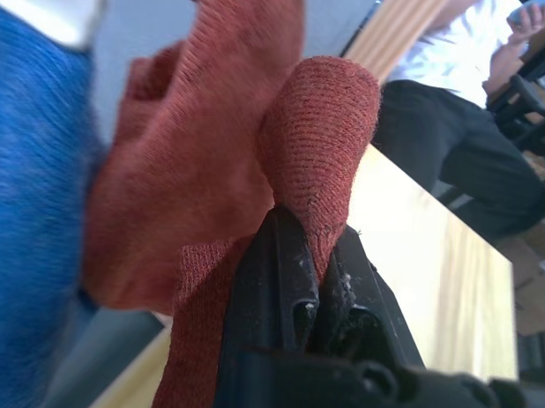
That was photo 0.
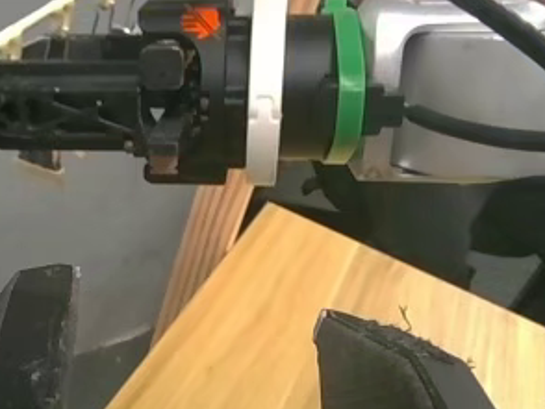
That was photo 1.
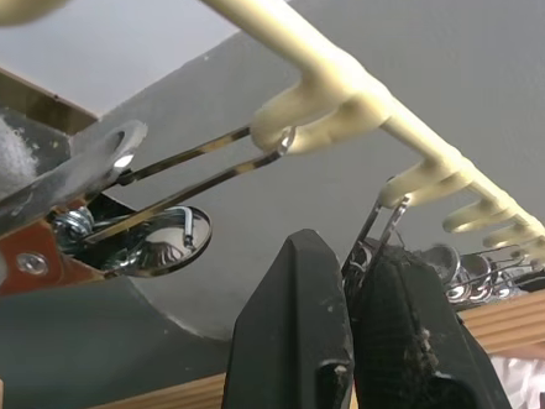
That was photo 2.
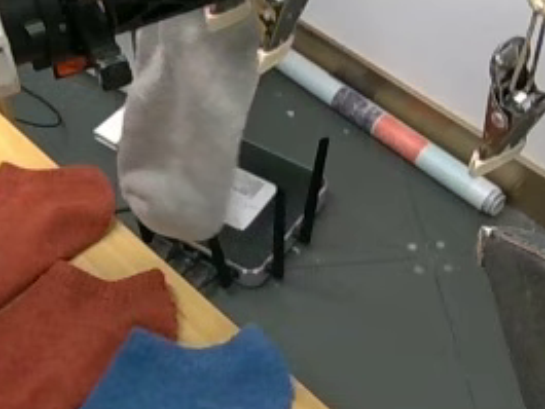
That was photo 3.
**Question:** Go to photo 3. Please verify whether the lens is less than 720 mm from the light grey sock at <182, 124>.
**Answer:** yep

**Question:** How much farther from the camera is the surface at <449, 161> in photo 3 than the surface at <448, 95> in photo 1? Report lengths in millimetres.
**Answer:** 1089 mm

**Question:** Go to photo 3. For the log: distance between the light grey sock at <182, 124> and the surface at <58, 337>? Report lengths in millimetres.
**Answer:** 137 mm

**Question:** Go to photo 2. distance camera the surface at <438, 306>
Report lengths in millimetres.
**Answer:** 71 mm

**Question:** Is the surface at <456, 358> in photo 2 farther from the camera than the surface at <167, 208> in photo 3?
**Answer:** nope

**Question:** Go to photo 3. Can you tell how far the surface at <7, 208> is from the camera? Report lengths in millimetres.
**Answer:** 493 mm

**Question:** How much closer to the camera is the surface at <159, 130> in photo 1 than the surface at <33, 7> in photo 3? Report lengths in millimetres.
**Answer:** 52 mm

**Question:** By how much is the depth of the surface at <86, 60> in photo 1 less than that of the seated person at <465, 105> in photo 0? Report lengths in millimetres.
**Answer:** 704 mm

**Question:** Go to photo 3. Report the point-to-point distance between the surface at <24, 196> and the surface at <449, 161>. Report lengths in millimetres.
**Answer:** 937 mm

